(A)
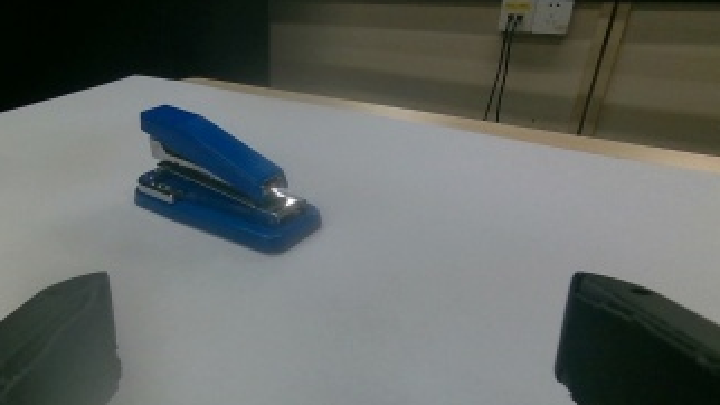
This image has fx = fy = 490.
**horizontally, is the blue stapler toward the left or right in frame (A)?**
left

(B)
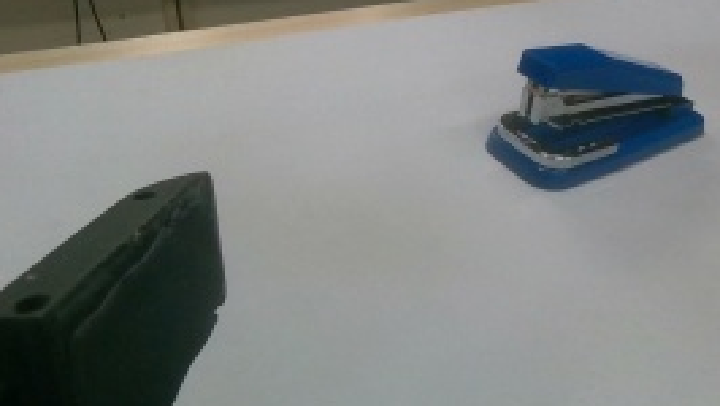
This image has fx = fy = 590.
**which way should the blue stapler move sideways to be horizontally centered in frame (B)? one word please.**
left

